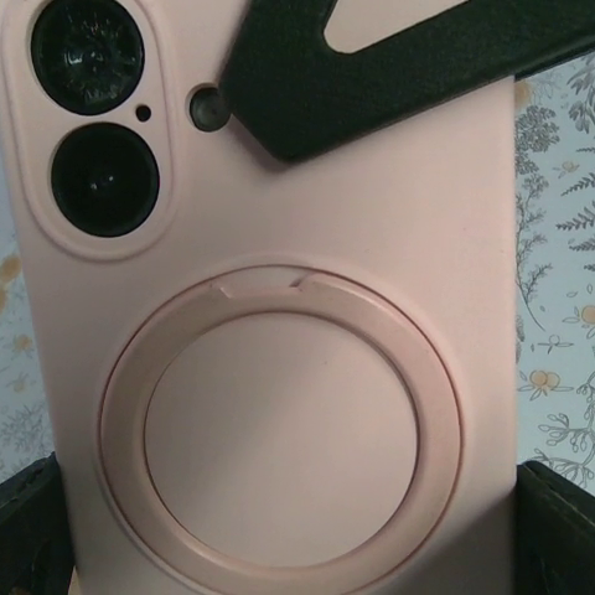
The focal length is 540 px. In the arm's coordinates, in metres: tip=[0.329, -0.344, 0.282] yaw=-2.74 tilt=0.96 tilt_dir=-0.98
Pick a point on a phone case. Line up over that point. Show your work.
Phone case: at (274, 343)
Where the gripper would land: (292, 490)
Error right in the image ~ 0.005 m (measured in the arm's xy plane; from this camera angle, the point appears left of the landing spot)
Error up in the image ~ 0.016 m
Image right, in the arm's axes = (cos(yaw), sin(yaw)) = (cos(-2.74), sin(-2.74)) = (-0.920, -0.391)
Image up, in the arm's axes = (-sin(yaw), cos(yaw)) = (0.391, -0.920)
Move = error right * image right + error up * image up = 0.005 * (-0.920, -0.391) + 0.016 * (0.391, -0.920) = (0.002, -0.017) m
Target = tip + move = (0.329, -0.344) + (0.002, -0.017) = (0.331, -0.361) m
Distance to move = sqrt(0.002**2 + (-0.017)**2) = 0.017 m
Already lined up (within 0.02 m)? 0.017 < 0.02, so yes
